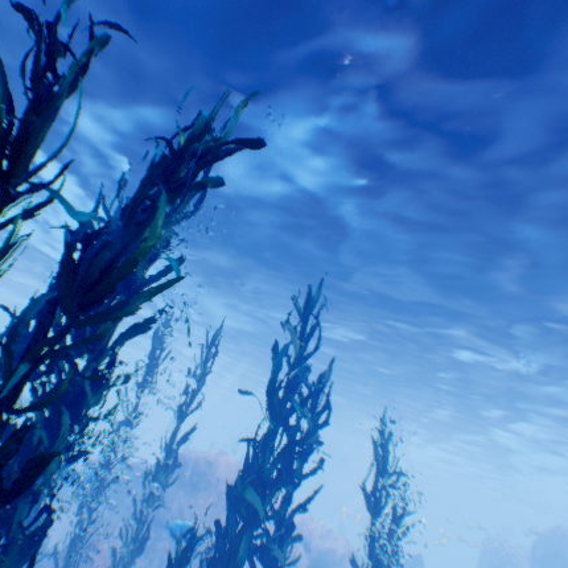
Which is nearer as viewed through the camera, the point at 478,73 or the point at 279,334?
the point at 478,73

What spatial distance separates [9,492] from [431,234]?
37.1 feet

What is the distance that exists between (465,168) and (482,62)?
254 centimetres

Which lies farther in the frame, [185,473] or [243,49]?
[185,473]

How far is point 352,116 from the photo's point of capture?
9031 millimetres

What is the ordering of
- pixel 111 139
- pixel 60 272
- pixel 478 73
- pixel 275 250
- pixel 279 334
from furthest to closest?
pixel 279 334 > pixel 275 250 > pixel 111 139 > pixel 478 73 > pixel 60 272

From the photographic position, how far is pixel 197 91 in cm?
950

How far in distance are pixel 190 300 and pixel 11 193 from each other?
22641 millimetres

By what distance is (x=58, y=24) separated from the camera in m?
2.27

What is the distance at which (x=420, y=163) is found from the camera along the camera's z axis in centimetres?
971

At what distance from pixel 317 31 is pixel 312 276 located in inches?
392

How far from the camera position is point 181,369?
170 ft

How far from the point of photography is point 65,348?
2862 millimetres

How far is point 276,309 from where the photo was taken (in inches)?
835

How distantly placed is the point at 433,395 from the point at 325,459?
3373 centimetres

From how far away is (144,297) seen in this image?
3.01 metres

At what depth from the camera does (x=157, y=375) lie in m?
68.3

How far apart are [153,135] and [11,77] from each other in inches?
164

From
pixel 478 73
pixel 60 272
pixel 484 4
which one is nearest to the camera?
pixel 60 272

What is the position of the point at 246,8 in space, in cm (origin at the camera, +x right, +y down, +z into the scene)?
(-70, -488, 744)

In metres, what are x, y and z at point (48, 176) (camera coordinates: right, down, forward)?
(-9.14, -4.16, 15.37)

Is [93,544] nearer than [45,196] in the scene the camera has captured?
Yes

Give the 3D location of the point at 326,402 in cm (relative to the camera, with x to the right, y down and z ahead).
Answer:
(74, 216, 789)
